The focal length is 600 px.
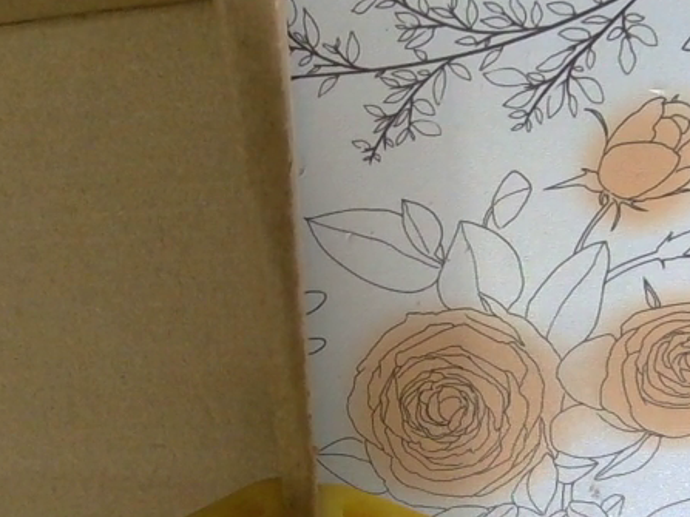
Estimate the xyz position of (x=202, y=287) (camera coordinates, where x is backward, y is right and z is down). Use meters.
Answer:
(-0.105, -0.025, 0.005)

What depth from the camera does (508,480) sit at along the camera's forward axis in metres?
0.118

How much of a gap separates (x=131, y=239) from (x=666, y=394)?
10.2 centimetres

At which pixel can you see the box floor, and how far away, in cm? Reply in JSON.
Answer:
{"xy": [31, 301], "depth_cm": 10.6}

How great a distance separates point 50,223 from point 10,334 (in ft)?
0.076

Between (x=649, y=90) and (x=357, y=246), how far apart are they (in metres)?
0.056

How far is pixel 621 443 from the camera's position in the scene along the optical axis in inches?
4.57

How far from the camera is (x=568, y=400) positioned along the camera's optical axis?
0.115 m

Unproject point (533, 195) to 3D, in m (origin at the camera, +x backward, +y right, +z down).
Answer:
(-0.110, 0.033, -0.011)

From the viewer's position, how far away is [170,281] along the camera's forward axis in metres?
0.105

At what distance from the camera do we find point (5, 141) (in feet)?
0.335

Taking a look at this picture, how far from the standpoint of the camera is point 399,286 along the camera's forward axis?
4.44 inches

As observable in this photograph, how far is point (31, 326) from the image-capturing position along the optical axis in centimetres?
10.7

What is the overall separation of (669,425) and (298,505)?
7.6 centimetres

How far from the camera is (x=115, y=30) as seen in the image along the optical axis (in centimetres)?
9.9
